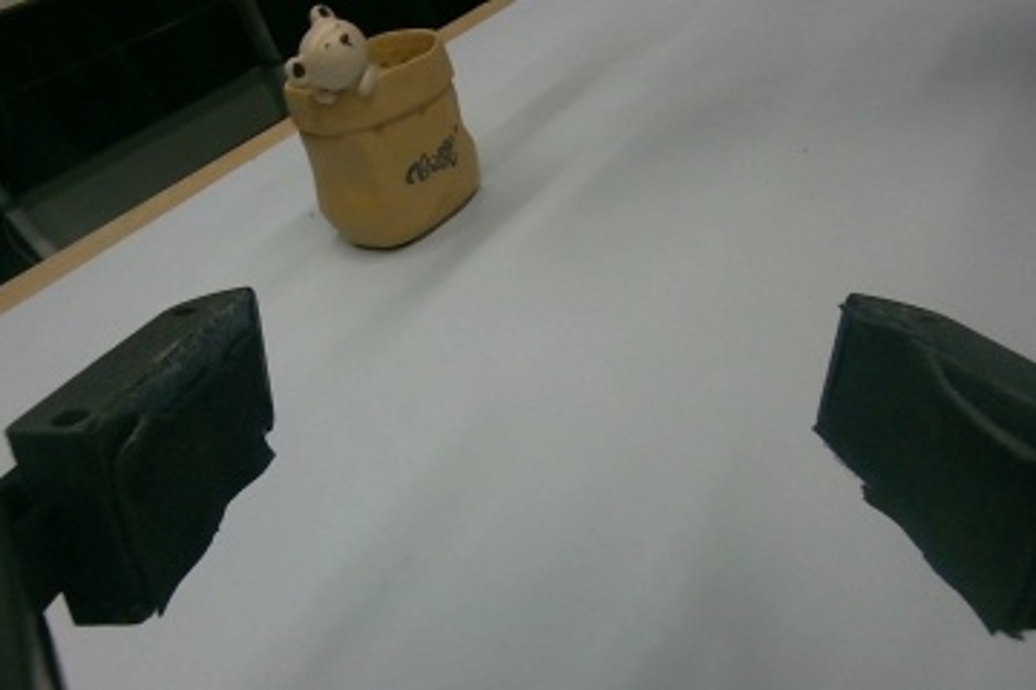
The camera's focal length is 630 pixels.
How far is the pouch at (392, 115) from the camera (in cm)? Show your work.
Real size ≈ 7.4 cm
Edges: (302, 142), (457, 97)
Size in pixels = √((457 - 302)² + (142 - 97)²) = 161 px
Depth = focal length · real size / size in pixels = 630 · 7.4 / 161 = 29.0 cm
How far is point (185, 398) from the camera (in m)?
0.076
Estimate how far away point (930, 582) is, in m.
0.142
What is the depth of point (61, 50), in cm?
143.9
